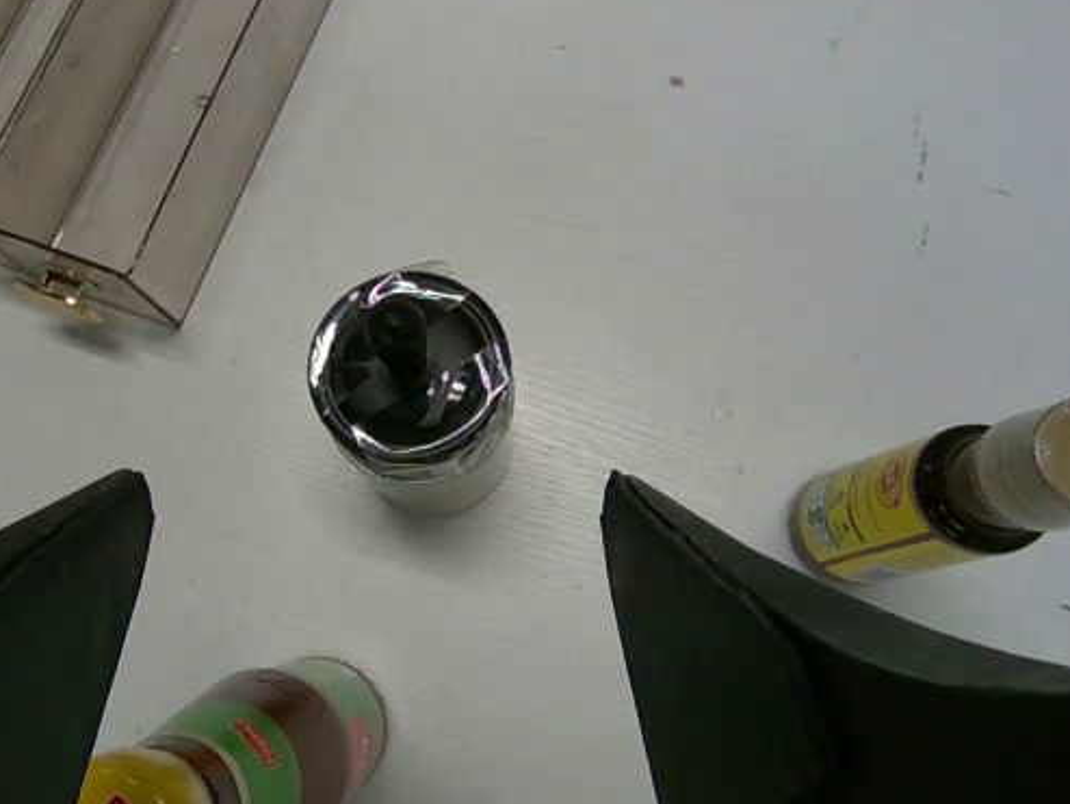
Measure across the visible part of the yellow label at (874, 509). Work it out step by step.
Actual size ≈ 3.8 cm
Edges: (858, 464), (897, 575)
Size in pixels = √((897 − 858)² + (575 − 464)²) = 118 px
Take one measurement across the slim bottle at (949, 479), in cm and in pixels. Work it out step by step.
Actual size ≈ 3.5 cm
Edges: (939, 435), (968, 559)
Size in pixels = √((968 − 939)² + (559 − 435)²) = 127 px
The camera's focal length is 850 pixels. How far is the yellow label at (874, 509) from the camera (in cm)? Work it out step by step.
Distance from the camera = focal length × actual size ÷ size in pixels = 850 × 3.8 ÷ 118 = 27.4 cm
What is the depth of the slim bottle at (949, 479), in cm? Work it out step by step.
Distance from the camera = focal length × actual size ÷ size in pixels = 850 × 3.5 ÷ 127 = 23.4 cm
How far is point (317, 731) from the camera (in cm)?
23.5
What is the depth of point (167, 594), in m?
0.356
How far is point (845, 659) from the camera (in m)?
0.071
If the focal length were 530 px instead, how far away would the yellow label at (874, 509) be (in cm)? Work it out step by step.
Distance from the camera = focal length × actual size ÷ size in pixels = 530 × 3.8 ÷ 118 = 17.1 cm
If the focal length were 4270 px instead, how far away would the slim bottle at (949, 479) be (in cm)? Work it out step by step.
Distance from the camera = focal length × actual size ÷ size in pixels = 4270 × 3.5 ÷ 127 = 117.7 cm
